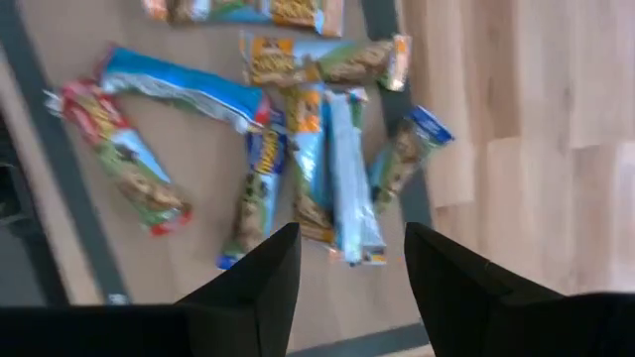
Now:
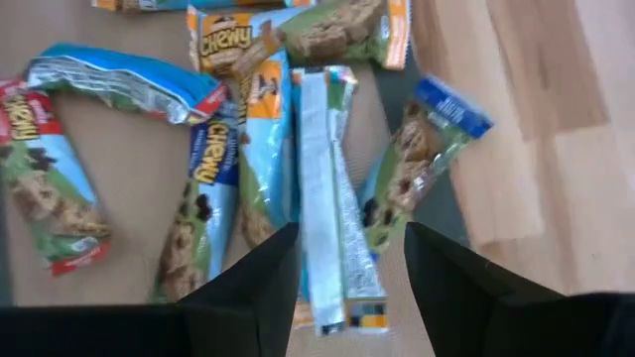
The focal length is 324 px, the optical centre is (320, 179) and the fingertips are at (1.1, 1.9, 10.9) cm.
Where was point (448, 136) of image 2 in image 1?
[427, 146]
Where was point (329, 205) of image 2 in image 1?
[355, 196]
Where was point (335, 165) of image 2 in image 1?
[358, 168]
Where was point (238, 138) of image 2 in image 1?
[289, 145]
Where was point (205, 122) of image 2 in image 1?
[262, 130]
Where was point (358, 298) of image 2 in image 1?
[369, 246]
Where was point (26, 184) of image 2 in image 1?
[126, 177]
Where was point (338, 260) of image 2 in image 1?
[359, 226]
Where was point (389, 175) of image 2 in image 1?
[388, 170]
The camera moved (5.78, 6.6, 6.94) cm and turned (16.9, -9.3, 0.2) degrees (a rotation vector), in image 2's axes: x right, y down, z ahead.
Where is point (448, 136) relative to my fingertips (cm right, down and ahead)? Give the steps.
In image 1: (427, 146)
Lens distortion: small
Corrected for the turn = (427, 146) rotated by (-16.9, 9.3, -0.2) degrees = (492, 243)
Shift in y = 243 - 136 = 107 px
Pixels from centre = 243 - 179 = 64 px
Depth = (focal length * move down - pixels from centre * move ahead) / shift = (324 * 6.6 - 64 * 6.94) / 107 = (2138.4 - 444.16) / 107 = 1694.24 / 107 = 15.8 cm
Right of the camera = (x - centre x) * depth / focal length = (448 - 320) * 15.8 / 324 = 6.2 cm
Down from the camera = (y - centre y) * depth / focal length = (136 - 179) * 15.8 / 324 = -2.1 cm
From the fingertips = (right, down, depth) - fingertips = (6.2, -2.1, 15.8) - (1.1, 1.9, 10.9) = (5.1, -4.0, 4.9) cm
Between the fingers? no
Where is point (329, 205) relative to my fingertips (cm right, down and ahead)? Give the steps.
In image 1: (355, 196)
Lens distortion: small
Corrected for the turn = (355, 196) rotated by (-16.9, 9.3, -0.2) degrees = (414, 299)
Shift in y = 299 - 205 = 94 px
Pixels from centre = 299 - 179 = 120 px
Depth = (focal length * move down - pixels from centre * move ahead) / shift = (324 * 6.6 - 120 * 6.94) / 94 = (2138.4 - 832.8) / 94 = 1305.6 / 94 = 13.9 cm
Right of the camera = (x - centre x) * depth / focal length = (329 - 320) * 13.9 / 324 = 0.4 cm
Down from the camera = (y - centre y) * depth / focal length = (205 - 179) * 13.9 / 324 = 1.1 cm
From the fingertips = (right, down, depth) - fingertips = (0.4, 1.1, 13.9) - (1.1, 1.9, 10.9) = (-0.7, -0.8, 3.0) cm
Between the fingers? no
